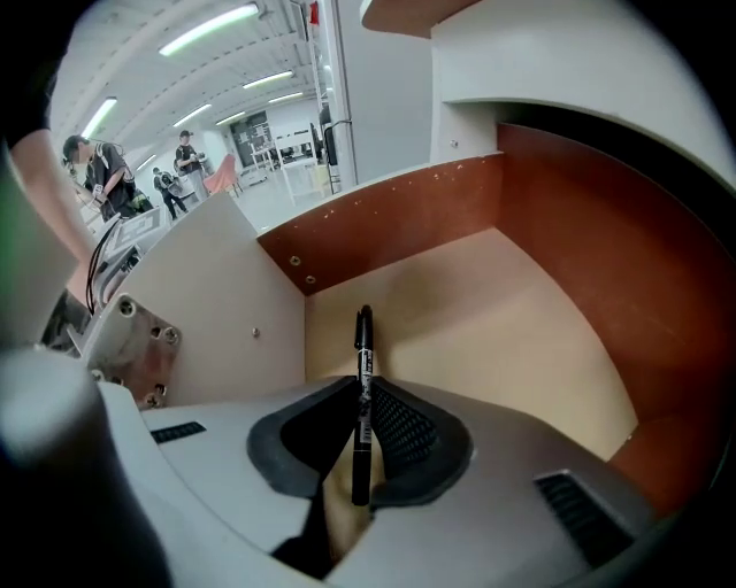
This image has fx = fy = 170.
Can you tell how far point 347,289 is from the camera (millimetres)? 208
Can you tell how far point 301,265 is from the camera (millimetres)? 190
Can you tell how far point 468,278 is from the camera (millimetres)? 169
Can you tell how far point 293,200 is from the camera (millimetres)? 1830
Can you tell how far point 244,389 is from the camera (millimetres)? 91
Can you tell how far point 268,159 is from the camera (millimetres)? 3170
